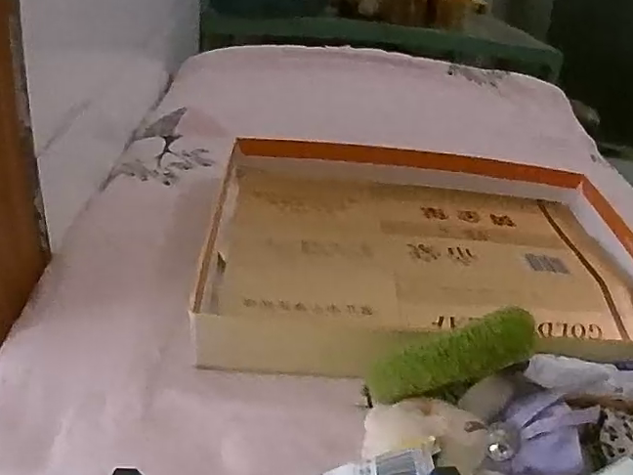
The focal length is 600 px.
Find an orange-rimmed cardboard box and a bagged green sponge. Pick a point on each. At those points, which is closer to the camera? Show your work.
Orange-rimmed cardboard box: at (335, 253), depth: about 38.1 cm
Bagged green sponge: at (492, 341), depth: about 23.0 cm
Compare the depths: 23.0 < 38.1
Closer to the camera: bagged green sponge
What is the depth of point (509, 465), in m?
0.226
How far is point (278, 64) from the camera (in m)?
0.747
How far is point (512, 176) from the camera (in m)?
0.462
